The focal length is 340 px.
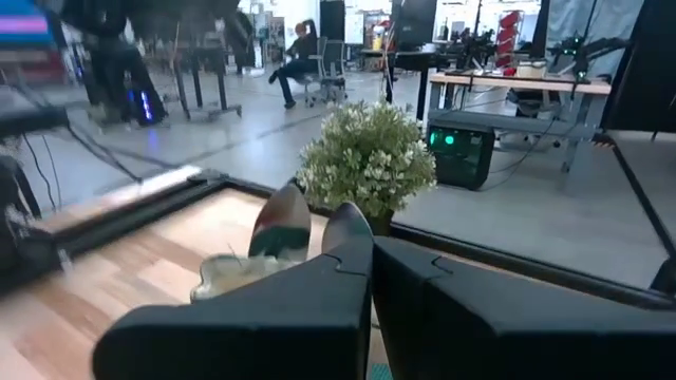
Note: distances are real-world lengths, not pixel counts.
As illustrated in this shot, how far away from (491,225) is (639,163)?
254.7 cm

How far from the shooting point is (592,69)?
296.4 cm

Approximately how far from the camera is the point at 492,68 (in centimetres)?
334.3

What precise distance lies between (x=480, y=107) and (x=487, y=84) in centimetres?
36.2

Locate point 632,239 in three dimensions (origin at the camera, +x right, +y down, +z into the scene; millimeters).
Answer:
(2021, 317, 2340)

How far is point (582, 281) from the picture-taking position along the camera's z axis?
43.8 centimetres

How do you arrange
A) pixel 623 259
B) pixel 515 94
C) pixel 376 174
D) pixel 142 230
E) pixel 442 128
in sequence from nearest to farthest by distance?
pixel 376 174 → pixel 142 230 → pixel 623 259 → pixel 442 128 → pixel 515 94

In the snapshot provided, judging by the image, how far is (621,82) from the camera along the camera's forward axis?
3.662 m

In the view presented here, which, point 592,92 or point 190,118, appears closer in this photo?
point 592,92

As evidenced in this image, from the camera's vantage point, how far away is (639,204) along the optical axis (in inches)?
112.00

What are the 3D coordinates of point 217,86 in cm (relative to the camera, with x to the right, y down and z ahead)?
(-179.3, -158.2, 505.9)

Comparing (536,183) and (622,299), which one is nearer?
(622,299)

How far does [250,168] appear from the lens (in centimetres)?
343.2

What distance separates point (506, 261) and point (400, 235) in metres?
0.155

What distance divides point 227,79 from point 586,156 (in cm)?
478.1

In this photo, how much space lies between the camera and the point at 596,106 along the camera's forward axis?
109.41 inches

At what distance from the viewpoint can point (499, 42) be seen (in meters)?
3.356

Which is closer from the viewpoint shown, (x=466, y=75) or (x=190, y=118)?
(x=466, y=75)

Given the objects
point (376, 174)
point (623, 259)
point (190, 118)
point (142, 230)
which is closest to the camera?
point (376, 174)

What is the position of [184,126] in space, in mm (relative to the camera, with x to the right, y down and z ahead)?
(-2133, -926, 4738)

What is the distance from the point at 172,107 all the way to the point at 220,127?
30.48 inches

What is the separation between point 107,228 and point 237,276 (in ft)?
1.371

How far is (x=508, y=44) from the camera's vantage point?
131.28 inches
